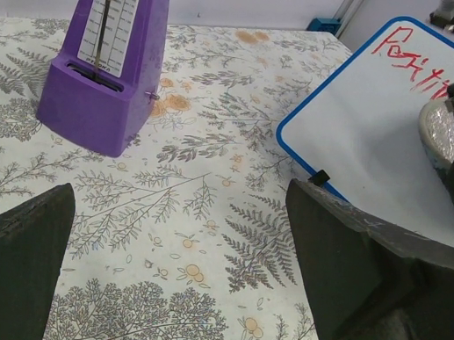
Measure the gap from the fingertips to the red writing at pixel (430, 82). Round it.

38 centimetres

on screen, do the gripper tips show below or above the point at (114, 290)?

above

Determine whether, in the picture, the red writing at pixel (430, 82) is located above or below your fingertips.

above

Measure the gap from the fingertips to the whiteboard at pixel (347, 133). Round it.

32 centimetres

